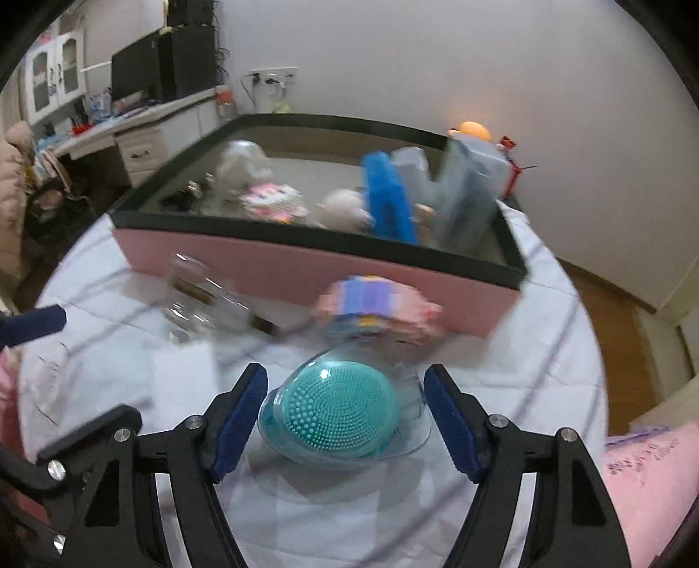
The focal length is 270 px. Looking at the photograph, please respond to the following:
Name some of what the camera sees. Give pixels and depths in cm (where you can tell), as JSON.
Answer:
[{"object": "shallow rectangular box", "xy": [306, 273], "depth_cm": 14.2}, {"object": "clear rounded container", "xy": [197, 297]}]

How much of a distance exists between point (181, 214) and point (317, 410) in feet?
0.415

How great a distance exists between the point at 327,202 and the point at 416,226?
0.202 ft

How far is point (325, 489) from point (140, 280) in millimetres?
191

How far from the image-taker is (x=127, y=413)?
70mm

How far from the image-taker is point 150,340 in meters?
0.136

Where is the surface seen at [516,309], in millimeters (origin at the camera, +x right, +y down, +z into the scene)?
(129, 8, 173)

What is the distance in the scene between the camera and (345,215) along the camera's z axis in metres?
0.167

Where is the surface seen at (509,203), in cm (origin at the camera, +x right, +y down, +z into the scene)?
(70.8, -41.4, 94.4)

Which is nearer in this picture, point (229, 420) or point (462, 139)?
point (229, 420)

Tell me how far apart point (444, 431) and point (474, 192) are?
0.494 feet

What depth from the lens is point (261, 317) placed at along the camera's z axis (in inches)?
6.16

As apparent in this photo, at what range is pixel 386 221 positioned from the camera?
0.524 ft

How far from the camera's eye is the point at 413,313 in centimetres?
12.1

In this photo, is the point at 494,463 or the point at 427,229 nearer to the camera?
the point at 494,463

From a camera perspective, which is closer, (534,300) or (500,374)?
(500,374)

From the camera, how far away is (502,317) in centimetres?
14.3

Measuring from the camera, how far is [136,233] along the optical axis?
0.452ft
